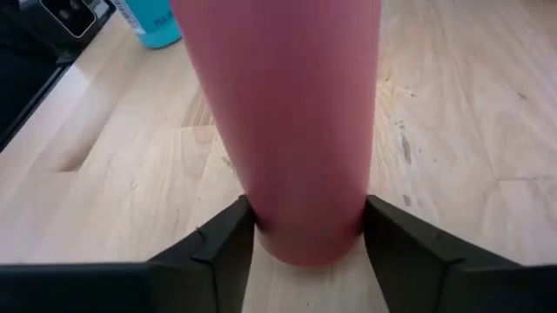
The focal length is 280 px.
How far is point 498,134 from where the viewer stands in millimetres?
132

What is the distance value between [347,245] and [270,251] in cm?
3.0

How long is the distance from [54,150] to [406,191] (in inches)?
9.52

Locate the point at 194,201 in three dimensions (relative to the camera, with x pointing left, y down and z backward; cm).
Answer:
(4.6, 2.3, -15.3)

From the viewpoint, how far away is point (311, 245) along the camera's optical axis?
0.10 metres

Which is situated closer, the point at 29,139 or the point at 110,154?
the point at 110,154

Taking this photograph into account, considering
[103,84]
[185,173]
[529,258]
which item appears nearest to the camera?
[529,258]

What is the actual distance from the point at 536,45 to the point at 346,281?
0.17 m

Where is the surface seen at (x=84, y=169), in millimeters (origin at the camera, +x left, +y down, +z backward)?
(132, 7, -190)

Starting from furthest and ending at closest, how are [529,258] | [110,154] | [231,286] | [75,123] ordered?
[75,123]
[110,154]
[529,258]
[231,286]

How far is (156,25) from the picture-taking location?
0.24 metres

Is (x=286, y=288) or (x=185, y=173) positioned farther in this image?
(x=185, y=173)

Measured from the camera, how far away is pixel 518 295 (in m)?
0.04

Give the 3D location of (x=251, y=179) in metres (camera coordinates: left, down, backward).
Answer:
(0.008, 0.006, -0.083)

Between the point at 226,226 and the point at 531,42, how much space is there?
195 mm

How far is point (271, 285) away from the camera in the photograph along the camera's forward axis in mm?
118

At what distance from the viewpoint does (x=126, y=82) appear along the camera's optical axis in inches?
9.47

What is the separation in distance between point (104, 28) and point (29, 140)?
164mm

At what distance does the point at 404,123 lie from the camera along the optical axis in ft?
0.49

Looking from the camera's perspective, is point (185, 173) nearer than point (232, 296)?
No

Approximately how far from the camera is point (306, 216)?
0.281 feet

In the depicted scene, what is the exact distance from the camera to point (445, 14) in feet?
0.62

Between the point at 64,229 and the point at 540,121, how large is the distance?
256mm
